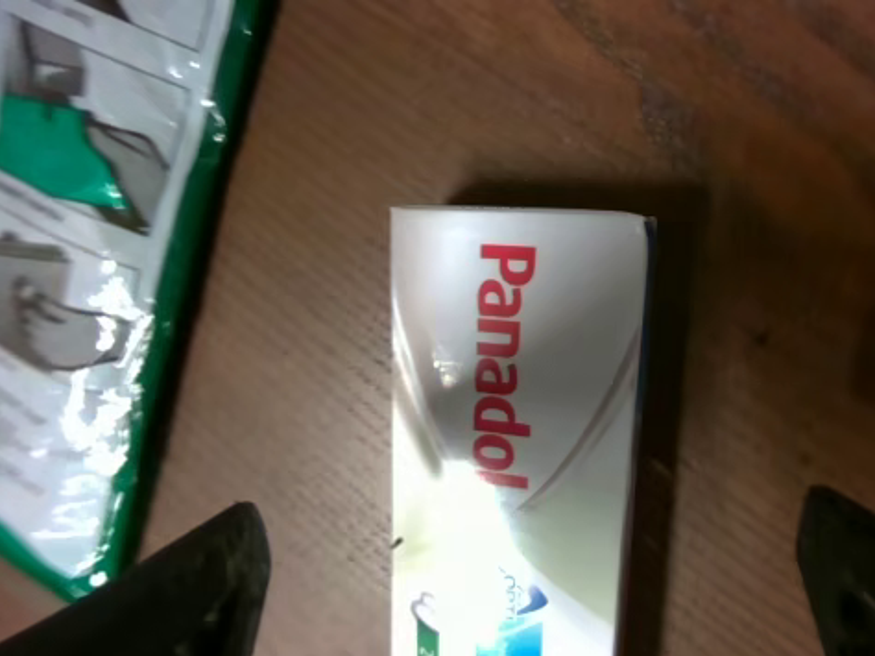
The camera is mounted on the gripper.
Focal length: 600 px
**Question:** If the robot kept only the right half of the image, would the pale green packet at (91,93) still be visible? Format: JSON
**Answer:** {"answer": "no"}

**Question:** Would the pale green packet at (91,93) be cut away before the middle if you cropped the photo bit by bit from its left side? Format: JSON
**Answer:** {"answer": "yes"}

